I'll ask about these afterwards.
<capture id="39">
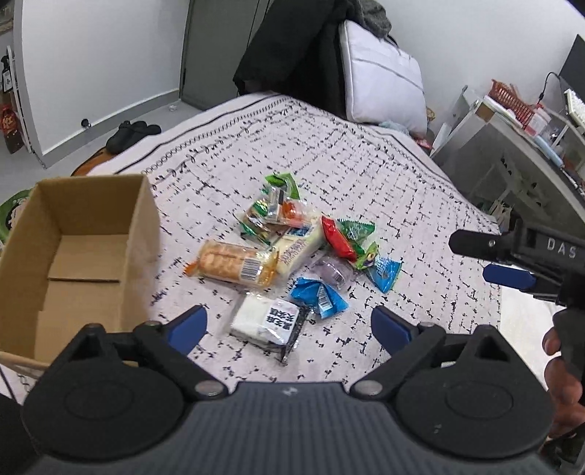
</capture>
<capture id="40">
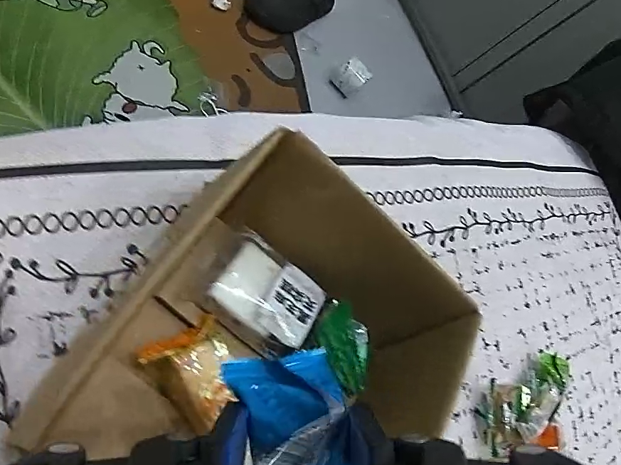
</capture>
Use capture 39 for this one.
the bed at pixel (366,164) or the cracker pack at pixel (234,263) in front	The cracker pack.
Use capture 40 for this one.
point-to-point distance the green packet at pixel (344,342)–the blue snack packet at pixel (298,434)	15.3 centimetres.
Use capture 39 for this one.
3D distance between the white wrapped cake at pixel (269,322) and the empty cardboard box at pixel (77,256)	25.3 centimetres.
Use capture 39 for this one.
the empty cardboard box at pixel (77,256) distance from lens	26.5 centimetres.
